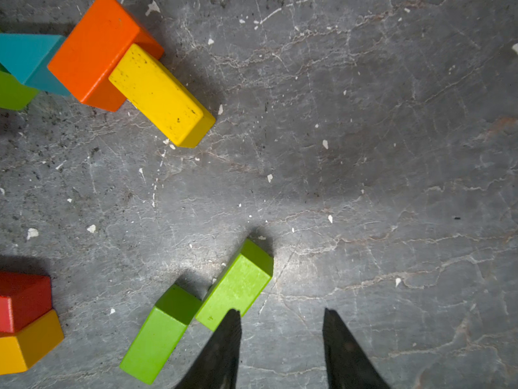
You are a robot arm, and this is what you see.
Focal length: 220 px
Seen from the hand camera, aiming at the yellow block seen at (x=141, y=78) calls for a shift up.
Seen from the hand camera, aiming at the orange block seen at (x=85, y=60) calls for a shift up.
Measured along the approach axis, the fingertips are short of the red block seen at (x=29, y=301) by six centimetres.
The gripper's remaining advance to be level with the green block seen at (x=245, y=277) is five centimetres.
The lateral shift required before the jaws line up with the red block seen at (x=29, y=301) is twenty-one centimetres to the left.
